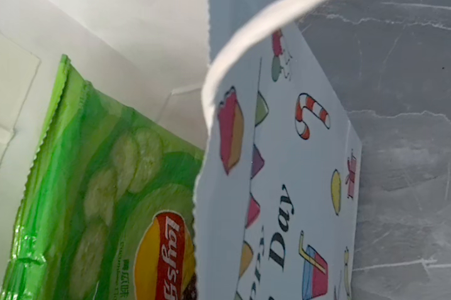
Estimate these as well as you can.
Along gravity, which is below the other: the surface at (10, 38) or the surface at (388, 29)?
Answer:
The surface at (388, 29) is lower.
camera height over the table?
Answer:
It's 348 millimetres up.
